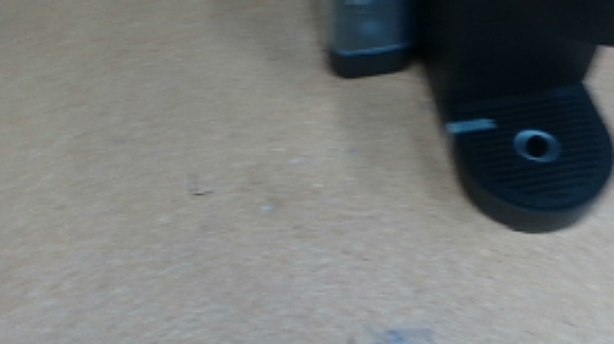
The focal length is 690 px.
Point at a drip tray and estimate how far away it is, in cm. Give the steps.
Position in the image: (534, 154)
Endpoints: (461, 177), (611, 147)
Size in pixels = sqrt((611 - 461)^2 + (177 - 147)^2) = 153 px
Physical size ≈ 11.5 cm
Depth = focal length * physical size / size in pixels = 690 * 11.5 / 153 = 51.9 cm
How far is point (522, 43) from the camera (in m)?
0.496
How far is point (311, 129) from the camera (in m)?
0.559
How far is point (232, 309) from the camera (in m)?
0.467
